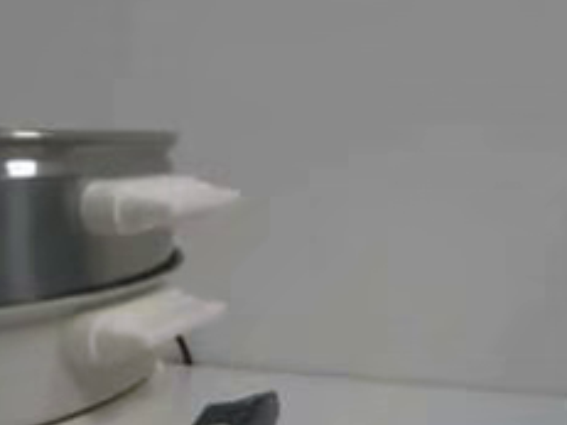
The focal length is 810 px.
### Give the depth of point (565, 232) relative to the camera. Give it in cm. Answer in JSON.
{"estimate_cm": 65.1}

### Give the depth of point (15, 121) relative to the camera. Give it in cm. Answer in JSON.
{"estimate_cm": 82.0}

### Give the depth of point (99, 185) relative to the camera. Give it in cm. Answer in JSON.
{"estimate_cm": 37.9}

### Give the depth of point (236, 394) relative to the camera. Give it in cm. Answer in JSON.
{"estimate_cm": 68.5}

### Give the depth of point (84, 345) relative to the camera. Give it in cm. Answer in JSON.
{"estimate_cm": 37.8}

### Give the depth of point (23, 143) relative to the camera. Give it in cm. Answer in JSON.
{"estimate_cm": 35.6}

